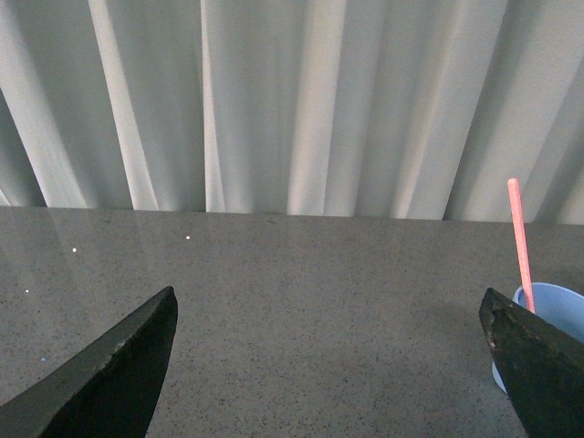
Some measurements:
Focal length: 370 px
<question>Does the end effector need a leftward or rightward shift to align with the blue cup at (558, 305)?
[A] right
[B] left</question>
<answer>A</answer>
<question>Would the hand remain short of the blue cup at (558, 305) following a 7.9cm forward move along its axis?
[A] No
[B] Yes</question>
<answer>B</answer>
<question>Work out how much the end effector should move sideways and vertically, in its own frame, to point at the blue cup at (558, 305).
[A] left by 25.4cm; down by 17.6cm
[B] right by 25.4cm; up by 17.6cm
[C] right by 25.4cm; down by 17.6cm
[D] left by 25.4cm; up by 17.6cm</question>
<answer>C</answer>
